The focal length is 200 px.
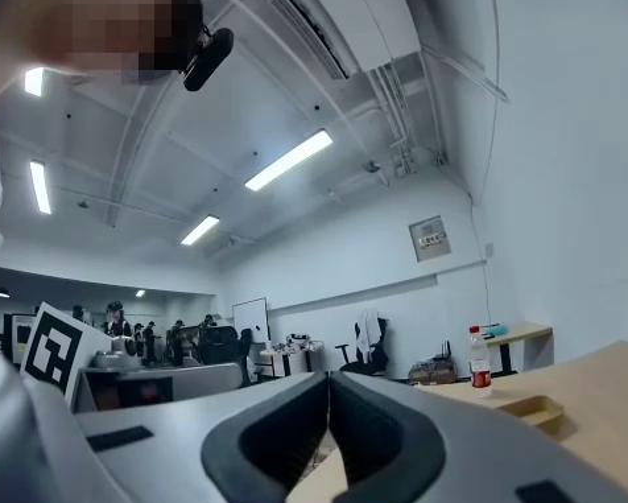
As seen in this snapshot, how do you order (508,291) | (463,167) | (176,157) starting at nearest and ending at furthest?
(508,291), (463,167), (176,157)

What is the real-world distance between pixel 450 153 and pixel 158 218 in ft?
17.363

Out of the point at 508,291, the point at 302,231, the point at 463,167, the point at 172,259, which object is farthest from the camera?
the point at 172,259

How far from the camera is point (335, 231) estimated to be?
3370mm

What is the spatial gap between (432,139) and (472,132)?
1.047 meters

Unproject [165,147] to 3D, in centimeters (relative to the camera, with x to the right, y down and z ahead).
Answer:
(-206.0, -147.7, 230.4)

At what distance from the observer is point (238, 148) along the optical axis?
2.580 metres

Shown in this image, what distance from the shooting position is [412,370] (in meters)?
2.082

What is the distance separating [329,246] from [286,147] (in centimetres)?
168.7

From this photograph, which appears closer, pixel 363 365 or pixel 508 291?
pixel 508 291

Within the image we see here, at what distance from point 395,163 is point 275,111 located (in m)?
1.754

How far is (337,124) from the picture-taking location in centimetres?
224.8

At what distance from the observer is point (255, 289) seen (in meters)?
4.312

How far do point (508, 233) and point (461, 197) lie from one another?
47.33 inches

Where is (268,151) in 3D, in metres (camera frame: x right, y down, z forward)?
(-0.655, -1.432, 2.694)

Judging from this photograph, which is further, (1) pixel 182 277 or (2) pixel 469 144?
(1) pixel 182 277

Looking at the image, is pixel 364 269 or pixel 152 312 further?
pixel 152 312

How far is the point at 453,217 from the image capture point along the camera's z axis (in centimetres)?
231.5

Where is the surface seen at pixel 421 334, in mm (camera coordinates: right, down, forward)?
(1443, 1104, 2300)

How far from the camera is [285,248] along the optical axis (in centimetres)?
396.8

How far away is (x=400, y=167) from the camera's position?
2688 millimetres

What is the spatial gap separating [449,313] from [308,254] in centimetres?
246.8

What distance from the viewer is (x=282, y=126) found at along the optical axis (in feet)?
7.712
